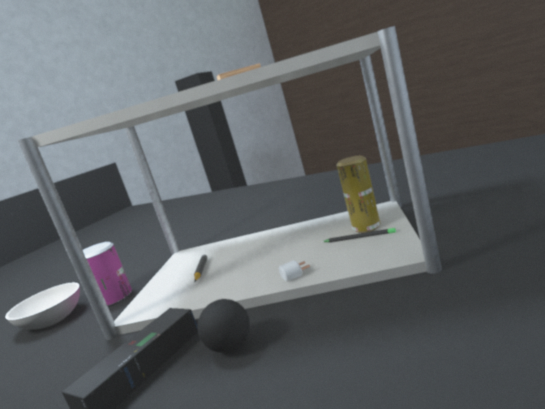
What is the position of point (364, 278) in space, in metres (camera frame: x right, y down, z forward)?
(0.135, 0.108, 0.587)

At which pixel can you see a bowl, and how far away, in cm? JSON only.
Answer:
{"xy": [43, 303], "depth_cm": 85.3}

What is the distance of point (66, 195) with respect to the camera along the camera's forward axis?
1675 mm

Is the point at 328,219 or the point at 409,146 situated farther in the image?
the point at 328,219

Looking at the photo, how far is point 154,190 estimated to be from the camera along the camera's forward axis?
3.002 ft

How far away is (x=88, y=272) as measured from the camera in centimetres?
63.6

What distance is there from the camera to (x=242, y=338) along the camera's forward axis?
509 millimetres

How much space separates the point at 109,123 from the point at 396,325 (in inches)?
18.05

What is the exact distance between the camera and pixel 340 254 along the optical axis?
2.218 ft

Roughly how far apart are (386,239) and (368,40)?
1.069ft

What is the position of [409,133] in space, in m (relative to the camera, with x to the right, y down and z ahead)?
(0.176, -0.090, 0.512)

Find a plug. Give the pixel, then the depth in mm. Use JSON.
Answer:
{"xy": [292, 270], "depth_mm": 627}

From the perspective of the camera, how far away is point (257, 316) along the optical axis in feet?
1.95

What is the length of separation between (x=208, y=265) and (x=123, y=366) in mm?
323

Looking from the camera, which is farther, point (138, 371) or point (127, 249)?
point (127, 249)

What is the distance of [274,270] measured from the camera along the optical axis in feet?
2.27

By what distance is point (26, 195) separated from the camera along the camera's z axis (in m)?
1.54

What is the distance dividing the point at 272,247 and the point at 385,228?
0.724ft

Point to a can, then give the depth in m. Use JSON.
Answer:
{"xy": [108, 273], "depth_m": 0.784}

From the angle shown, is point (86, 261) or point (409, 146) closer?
point (409, 146)
